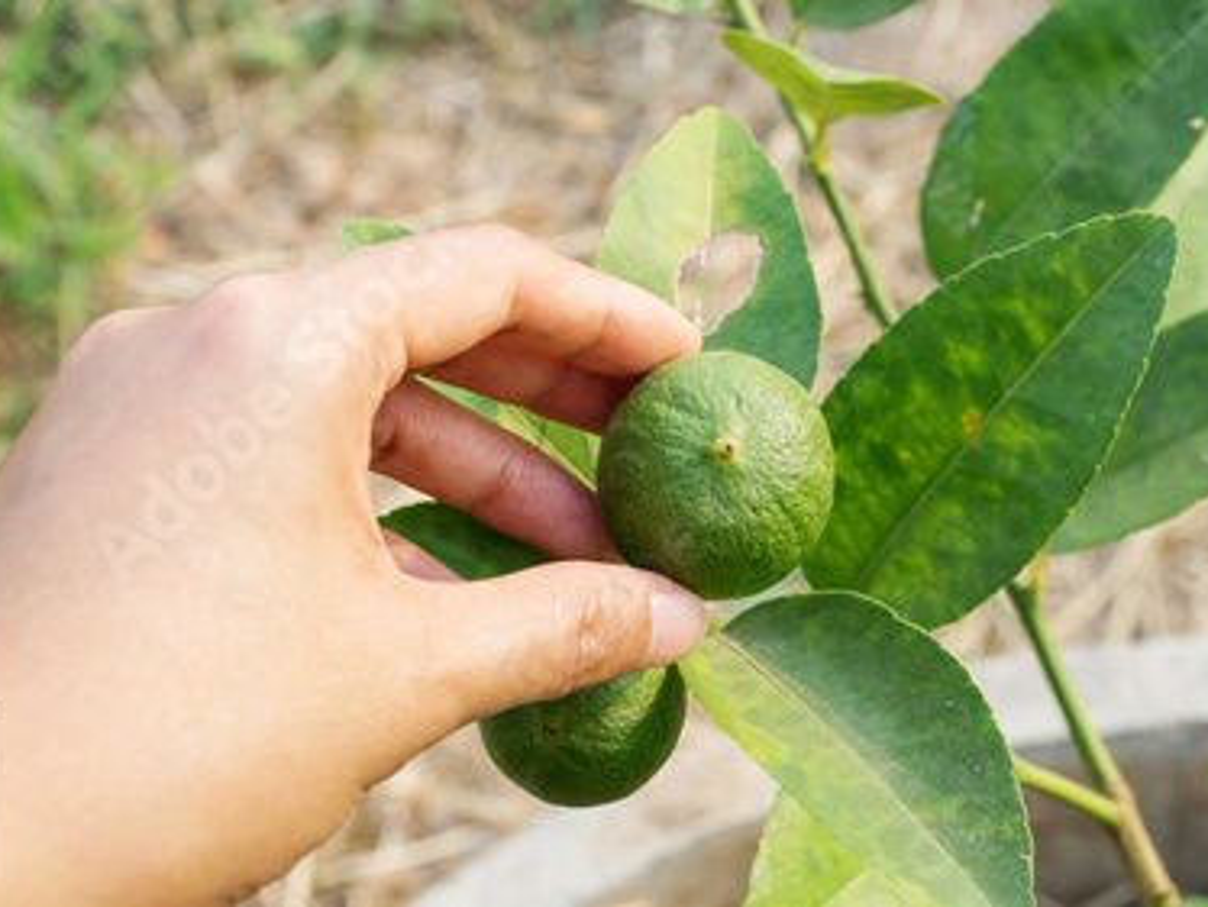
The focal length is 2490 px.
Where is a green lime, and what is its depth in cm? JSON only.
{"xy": [715, 472], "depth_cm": 41.8}
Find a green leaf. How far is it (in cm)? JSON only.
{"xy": [989, 417], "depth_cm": 42.3}
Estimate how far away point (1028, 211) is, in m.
0.477
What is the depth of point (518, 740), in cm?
43.3
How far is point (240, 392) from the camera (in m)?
0.402
